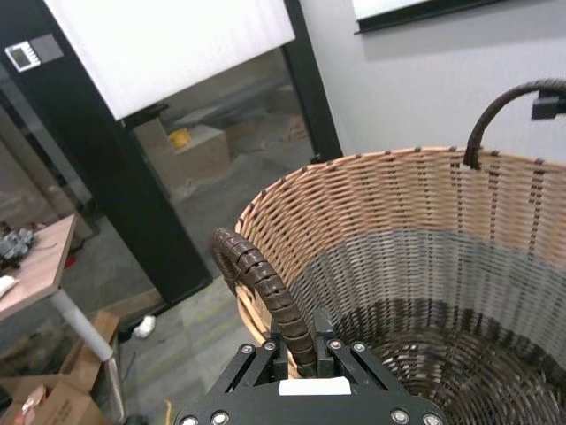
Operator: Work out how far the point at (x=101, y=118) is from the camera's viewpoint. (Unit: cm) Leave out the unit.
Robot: 155
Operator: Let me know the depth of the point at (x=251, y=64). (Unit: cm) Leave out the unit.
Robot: 181
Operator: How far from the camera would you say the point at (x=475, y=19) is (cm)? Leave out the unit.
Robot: 106
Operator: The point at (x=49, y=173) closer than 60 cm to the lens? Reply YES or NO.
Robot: NO
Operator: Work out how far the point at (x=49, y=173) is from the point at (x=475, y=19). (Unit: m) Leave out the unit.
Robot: 1.79
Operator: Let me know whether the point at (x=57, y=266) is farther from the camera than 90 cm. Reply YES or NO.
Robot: YES
